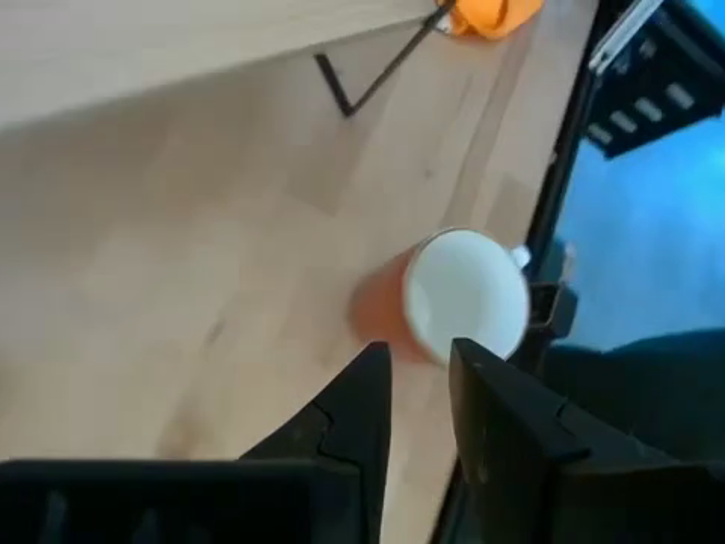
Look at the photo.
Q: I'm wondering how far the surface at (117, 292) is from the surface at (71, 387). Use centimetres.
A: 6.7 centimetres
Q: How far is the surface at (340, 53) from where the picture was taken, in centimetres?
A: 43.0 centimetres
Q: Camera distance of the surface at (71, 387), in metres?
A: 0.312 metres
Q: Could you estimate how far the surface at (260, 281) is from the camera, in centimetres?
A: 37.2 centimetres
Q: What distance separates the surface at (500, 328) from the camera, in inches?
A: 12.3 inches
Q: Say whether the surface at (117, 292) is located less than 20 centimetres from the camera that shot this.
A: no
